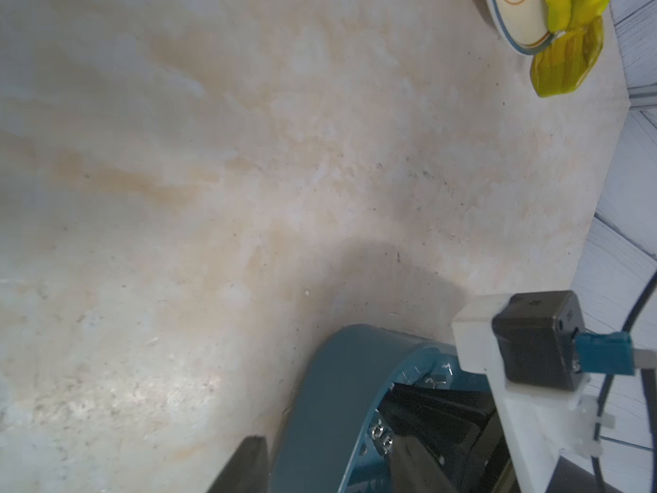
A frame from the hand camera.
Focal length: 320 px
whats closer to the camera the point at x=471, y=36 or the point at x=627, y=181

the point at x=471, y=36

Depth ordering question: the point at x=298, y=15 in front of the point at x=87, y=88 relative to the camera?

no

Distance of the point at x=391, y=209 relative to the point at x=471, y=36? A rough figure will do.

143 mm

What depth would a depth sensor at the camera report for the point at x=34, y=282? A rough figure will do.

112 mm

